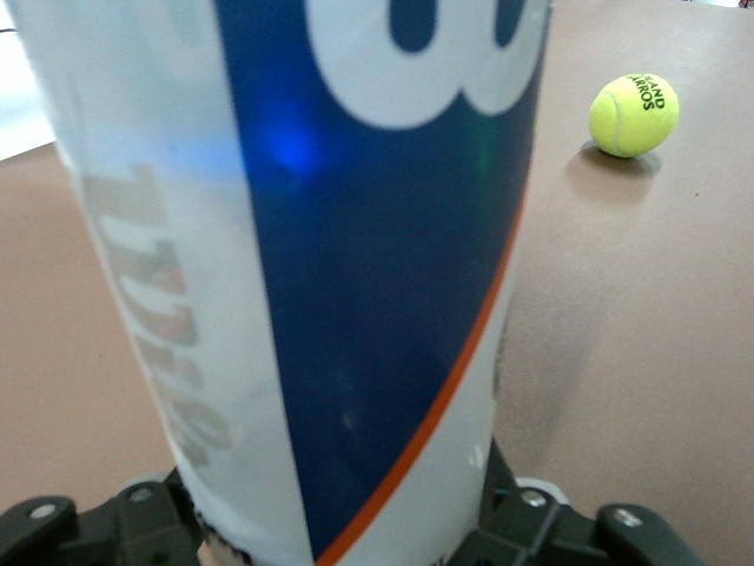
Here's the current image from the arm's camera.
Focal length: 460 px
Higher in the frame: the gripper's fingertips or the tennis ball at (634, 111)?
the tennis ball at (634, 111)
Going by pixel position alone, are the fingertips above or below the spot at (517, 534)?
above
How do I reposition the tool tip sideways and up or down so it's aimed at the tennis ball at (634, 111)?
21.4 cm to the right; 18.6 cm up
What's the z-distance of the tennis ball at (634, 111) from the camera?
36.4 cm
